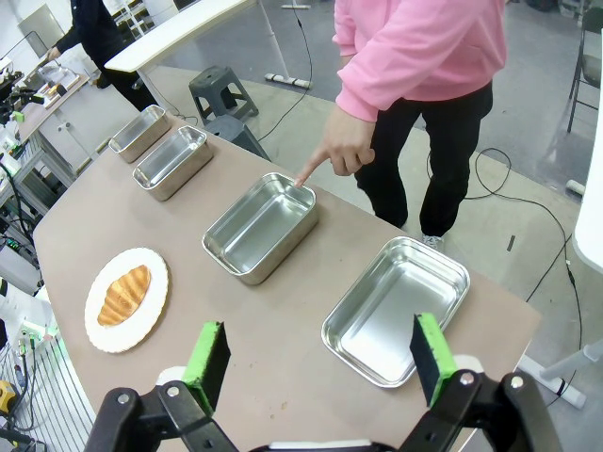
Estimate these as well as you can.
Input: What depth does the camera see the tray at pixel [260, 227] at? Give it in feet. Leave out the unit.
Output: 2.0
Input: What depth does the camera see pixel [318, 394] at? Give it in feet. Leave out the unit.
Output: 1.4
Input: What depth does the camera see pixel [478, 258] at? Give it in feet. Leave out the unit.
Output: 4.4
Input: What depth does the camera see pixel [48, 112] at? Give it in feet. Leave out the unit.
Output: 5.5
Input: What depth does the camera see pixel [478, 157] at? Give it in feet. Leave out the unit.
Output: 5.3
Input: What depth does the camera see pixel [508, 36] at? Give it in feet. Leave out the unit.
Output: 7.2
